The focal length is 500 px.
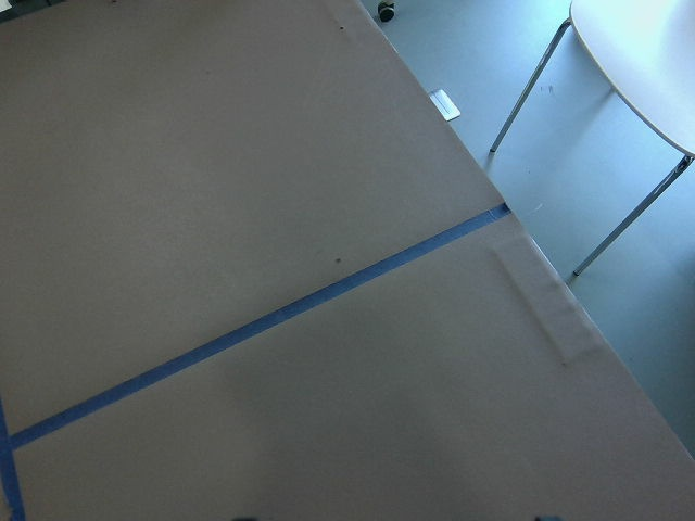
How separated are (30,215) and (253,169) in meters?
0.182

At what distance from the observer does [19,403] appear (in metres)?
0.344

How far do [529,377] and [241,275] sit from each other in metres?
0.219

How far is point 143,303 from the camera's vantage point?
0.372m

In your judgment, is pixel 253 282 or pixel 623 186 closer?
pixel 253 282

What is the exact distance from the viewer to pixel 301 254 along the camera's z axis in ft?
1.266

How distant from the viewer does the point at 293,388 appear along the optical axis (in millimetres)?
345

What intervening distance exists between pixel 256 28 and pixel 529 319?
0.365 m

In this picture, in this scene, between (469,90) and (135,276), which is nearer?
(135,276)

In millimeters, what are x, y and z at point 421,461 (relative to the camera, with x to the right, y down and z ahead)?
(47, 131, 324)

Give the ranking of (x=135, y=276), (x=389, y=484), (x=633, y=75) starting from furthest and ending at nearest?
(x=633, y=75) → (x=135, y=276) → (x=389, y=484)

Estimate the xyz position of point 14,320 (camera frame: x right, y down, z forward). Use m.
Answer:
(-0.246, 0.046, 0.369)

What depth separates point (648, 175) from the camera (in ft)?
4.442

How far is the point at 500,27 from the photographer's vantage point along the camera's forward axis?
1576 mm

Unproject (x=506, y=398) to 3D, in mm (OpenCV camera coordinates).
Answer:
(106, 95, 339)

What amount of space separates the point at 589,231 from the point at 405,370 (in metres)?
1.118

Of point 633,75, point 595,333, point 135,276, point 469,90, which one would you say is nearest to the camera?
point 595,333

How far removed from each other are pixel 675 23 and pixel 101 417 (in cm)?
118.8

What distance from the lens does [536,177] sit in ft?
4.452

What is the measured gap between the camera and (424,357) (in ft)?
1.153

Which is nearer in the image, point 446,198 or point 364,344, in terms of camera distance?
point 364,344

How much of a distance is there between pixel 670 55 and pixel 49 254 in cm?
108.6

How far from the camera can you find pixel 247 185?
412 millimetres
